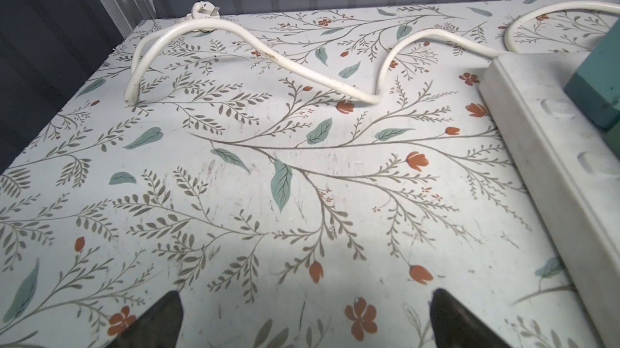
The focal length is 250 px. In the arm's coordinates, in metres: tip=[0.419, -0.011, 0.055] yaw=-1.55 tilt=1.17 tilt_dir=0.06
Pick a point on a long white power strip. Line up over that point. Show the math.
Long white power strip: pixel (597, 210)
Going straight down, the gripper lands at: (311, 322)
Error right in the picture ≈ 0.140 m
Error up in the picture ≈ 0.037 m
Picture right, in the arm's axes = (cos(yaw), sin(yaw)) = (cos(-1.55), sin(-1.55)) = (0.021, -1.000)
Picture up, in the arm's axes = (-sin(yaw), cos(yaw)) = (1.000, 0.021)
Move = error right × picture right + error up × picture up = 0.140 × (0.021, -1.000) + 0.037 × (1.000, 0.021) = (0.040, -0.139) m
Goal = tip + move = (0.419, -0.011) + (0.040, -0.139) = (0.459, -0.150) m
Distance to move = √(0.040² + (-0.139)²) = 0.145 m
Lined up before moving (within 0.02 m)? 0.145 ≥ 0.02, so no
